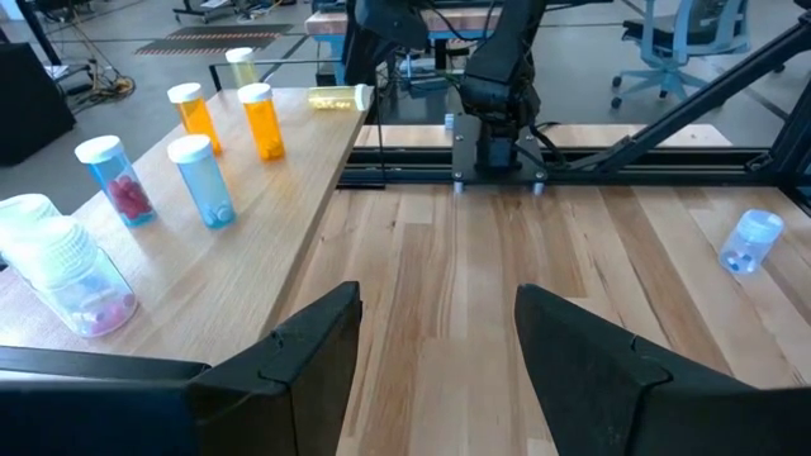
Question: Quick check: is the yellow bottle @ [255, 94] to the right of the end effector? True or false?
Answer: false

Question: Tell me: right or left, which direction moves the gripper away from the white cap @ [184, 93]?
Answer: right

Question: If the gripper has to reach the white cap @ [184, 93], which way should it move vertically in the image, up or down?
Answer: up

